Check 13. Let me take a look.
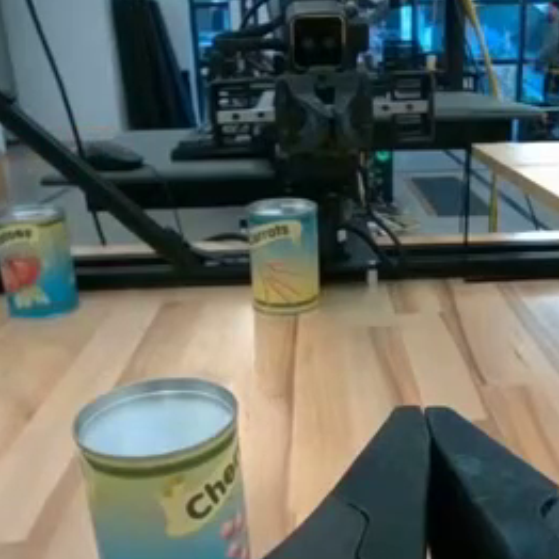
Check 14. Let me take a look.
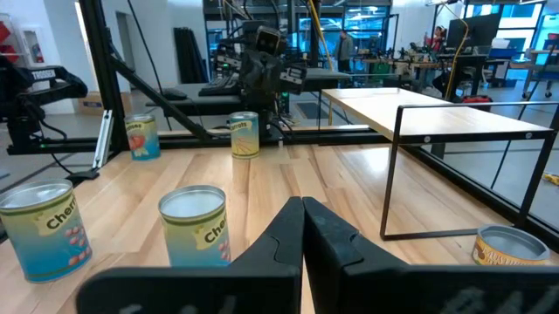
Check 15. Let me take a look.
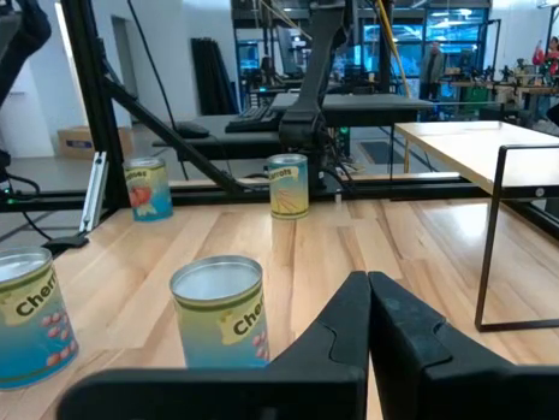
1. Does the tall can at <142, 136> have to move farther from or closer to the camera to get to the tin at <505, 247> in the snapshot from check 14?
closer
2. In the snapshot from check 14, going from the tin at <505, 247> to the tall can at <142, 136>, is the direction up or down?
up
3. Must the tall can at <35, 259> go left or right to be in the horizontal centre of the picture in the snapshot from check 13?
right
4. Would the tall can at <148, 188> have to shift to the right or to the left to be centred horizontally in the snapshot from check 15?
right
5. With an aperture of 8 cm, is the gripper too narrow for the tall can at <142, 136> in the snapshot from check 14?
nope
